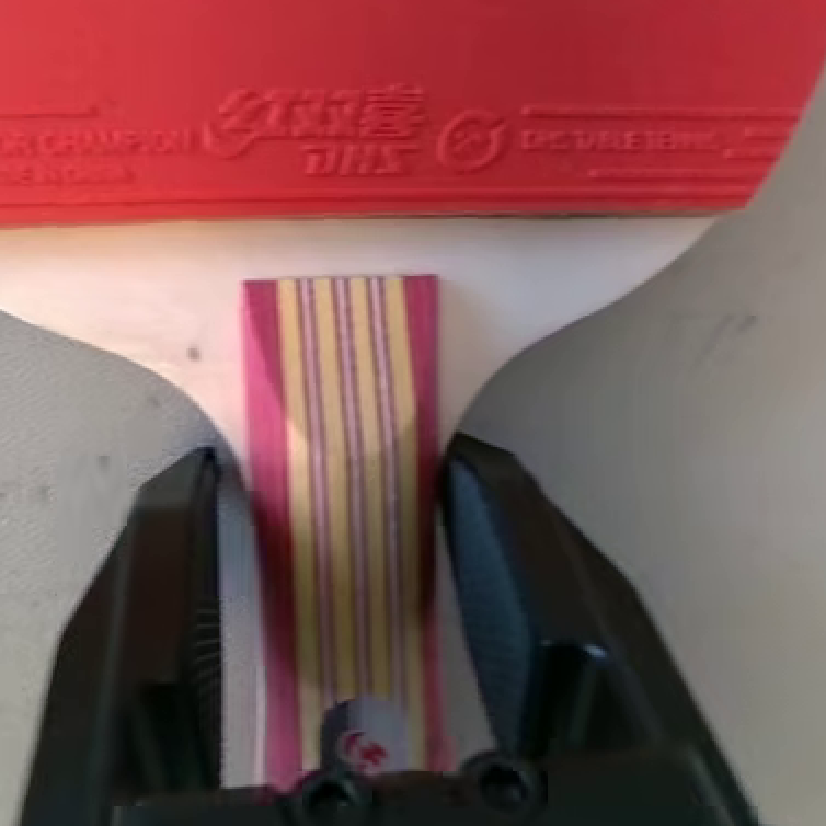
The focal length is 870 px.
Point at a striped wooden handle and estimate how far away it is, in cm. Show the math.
Pixel: (338, 465)
Endpoints: (339, 276), (351, 699)
Span in the image = √((351 − 339)² + (699 − 276)²) = 423 px
Actual span ≈ 5.7 cm
Depth = focal length × actual span / span in the image = 870 × 5.7 / 423 = 11.7 cm
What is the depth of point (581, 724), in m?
0.088
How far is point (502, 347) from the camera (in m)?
0.115
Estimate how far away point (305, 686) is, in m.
0.121
